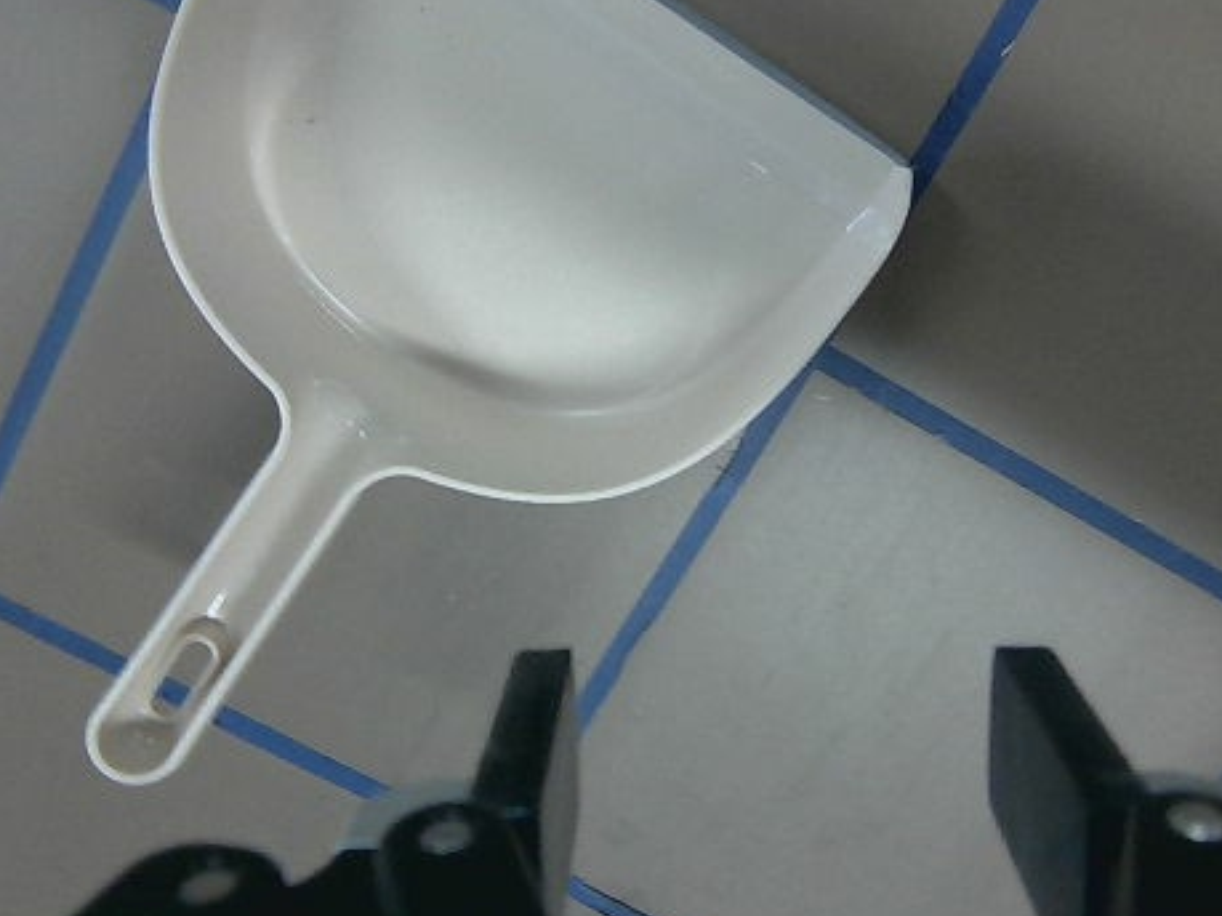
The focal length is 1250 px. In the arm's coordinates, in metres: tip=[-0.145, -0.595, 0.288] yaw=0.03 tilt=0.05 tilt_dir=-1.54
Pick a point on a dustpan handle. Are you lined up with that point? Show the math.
Dustpan handle: pixel (147, 728)
Going straight down, the gripper lands at: (750, 298)
Gap right in the picture ≈ -0.189 m
Gap up in the picture ≈ -0.116 m
Picture right, in the arm's axes = (cos(yaw), sin(yaw)) = (cos(0.03), sin(0.03)) = (1.000, 0.030)
Picture up, in the arm's axes = (-sin(yaw), cos(yaw)) = (-0.030, 1.000)
Move = gap right × picture right + gap up × picture up = -0.189 × (1.000, 0.030) + (-0.116) × (-0.030, 1.000) = (-0.186, -0.122) m
Target = tip + move = (-0.145, -0.595) + (-0.186, -0.122) = (-0.331, -0.717) m
Distance to move = √((-0.186)² + (-0.122)²) = 0.222 m
Lined up (within 0.02 m)? 0.222 ≥ 0.02, so no
